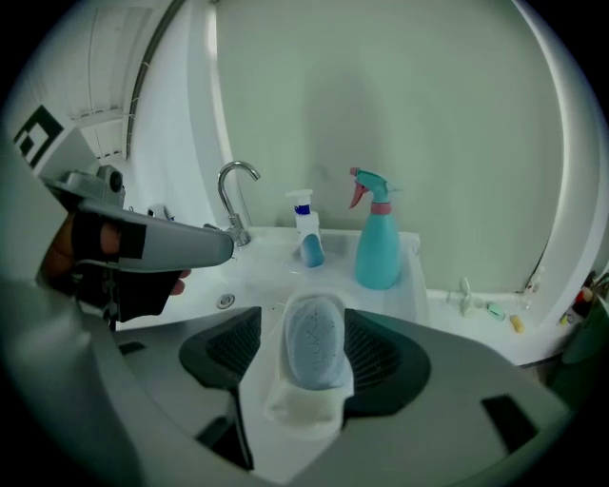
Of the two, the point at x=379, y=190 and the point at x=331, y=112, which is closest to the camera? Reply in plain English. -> For the point at x=379, y=190 versus the point at x=331, y=112, closer to the camera is the point at x=379, y=190.
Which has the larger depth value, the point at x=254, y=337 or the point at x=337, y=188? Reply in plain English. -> Measured from the camera, the farther of the point at x=254, y=337 and the point at x=337, y=188 is the point at x=337, y=188.
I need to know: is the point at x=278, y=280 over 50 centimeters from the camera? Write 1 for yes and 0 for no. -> 0
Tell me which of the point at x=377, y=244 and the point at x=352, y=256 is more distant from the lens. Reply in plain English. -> Between the point at x=352, y=256 and the point at x=377, y=244, the one that lies farther from the camera is the point at x=352, y=256.
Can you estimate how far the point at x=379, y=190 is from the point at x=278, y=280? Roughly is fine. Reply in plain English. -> The 3D distance between the point at x=278, y=280 and the point at x=379, y=190 comes to 27 centimeters.
